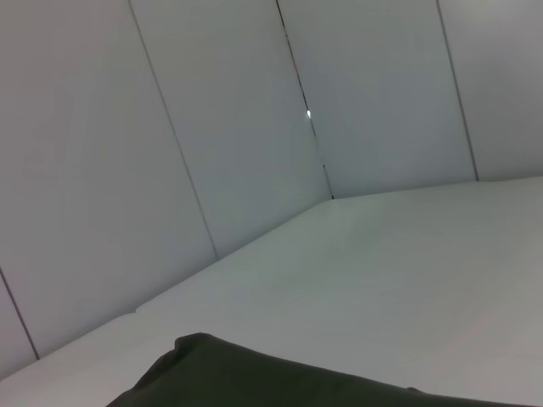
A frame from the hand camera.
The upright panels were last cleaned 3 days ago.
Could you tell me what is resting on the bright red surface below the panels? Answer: The surface is whitish, not red; a dark item is at its near edge.
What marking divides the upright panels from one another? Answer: Thin dark seams run between the panels.
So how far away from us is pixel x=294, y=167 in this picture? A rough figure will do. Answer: Around 123cm
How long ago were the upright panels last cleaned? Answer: 3 days ago
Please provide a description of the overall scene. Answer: A plain, pale surface extends in front of a row of tall, light grey panels. A dark greenish, soft-looking item lies along the bottom edge of the view. The remainder of the surface appears empty.
